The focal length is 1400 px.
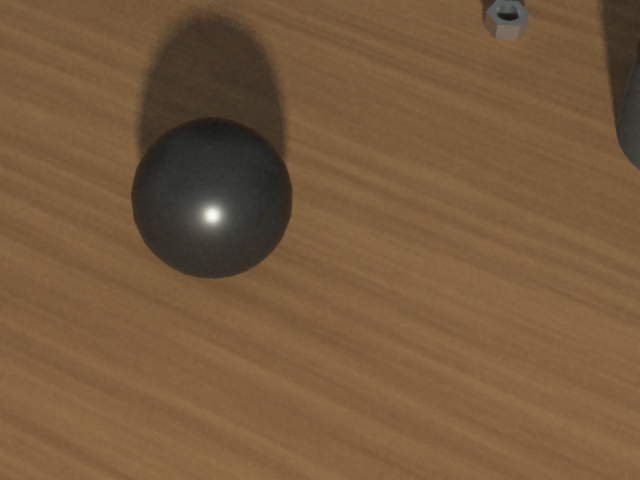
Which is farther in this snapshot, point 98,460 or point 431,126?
point 431,126

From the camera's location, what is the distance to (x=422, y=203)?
534 millimetres

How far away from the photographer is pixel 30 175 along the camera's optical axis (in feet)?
1.76

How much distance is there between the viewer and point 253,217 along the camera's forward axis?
472 mm

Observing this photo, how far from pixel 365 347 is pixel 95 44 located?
0.614 ft

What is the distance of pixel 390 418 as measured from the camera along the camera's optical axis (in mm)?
472

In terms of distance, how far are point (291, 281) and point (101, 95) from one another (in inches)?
4.78

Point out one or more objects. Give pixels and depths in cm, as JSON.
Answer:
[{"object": "ball", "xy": [211, 198], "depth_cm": 46.6}]

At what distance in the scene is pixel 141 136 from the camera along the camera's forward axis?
552mm

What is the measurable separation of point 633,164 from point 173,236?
0.629 ft

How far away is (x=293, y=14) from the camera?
60.1 centimetres

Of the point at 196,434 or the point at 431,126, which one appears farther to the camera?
the point at 431,126

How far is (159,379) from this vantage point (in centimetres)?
47.9

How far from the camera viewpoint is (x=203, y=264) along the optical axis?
0.48 metres

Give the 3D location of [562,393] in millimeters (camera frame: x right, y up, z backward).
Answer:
(83, -53, -481)

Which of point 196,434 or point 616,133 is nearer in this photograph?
point 196,434

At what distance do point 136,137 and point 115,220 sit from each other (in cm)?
4.3

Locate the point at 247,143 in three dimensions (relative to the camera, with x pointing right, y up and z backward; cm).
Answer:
(-2.5, 3.3, -47.7)
